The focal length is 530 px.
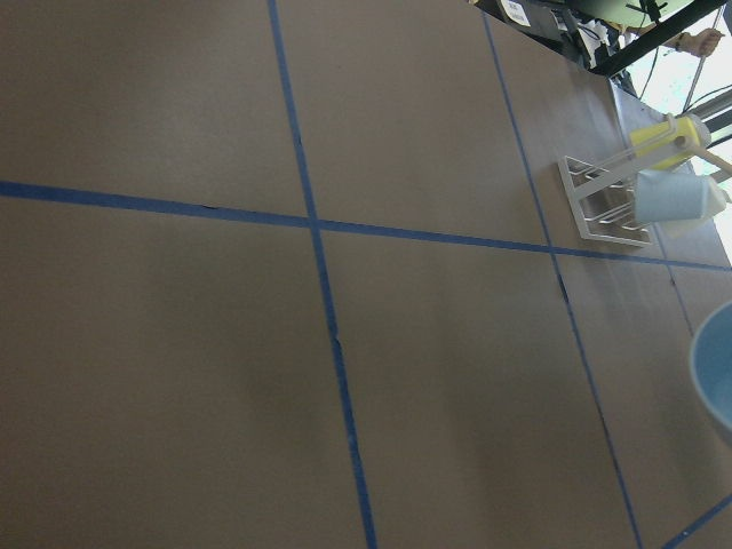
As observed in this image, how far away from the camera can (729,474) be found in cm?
86.4

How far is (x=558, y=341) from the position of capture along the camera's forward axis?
66.6 cm

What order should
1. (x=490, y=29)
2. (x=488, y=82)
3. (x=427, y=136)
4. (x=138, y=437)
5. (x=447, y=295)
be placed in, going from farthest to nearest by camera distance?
(x=490, y=29) > (x=488, y=82) > (x=427, y=136) > (x=447, y=295) > (x=138, y=437)

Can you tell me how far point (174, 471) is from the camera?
33.4 cm

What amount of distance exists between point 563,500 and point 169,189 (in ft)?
1.64

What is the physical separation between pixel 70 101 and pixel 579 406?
0.61m

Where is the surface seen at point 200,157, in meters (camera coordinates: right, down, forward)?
(-0.131, -0.095, 0.419)

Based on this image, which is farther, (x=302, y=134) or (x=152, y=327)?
(x=302, y=134)

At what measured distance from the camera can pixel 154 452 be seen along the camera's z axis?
1.083ft

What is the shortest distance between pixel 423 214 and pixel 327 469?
11.39 inches

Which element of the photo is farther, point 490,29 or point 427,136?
point 490,29

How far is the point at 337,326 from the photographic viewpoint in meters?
0.45

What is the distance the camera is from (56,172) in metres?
0.35

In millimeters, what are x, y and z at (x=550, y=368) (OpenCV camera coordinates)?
(220, 109, 635)

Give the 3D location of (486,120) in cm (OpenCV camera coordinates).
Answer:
(16.4, -21.5, 72.7)

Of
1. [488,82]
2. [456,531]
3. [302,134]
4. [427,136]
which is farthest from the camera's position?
[488,82]

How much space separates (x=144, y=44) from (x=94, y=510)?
13.35 inches

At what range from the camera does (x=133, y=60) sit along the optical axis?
0.41 meters

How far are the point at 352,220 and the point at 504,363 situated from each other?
23.5 cm

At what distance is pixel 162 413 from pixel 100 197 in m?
0.15

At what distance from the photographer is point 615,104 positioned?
42.96 inches

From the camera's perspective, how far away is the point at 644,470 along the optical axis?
0.70 meters

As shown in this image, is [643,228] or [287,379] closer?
[287,379]
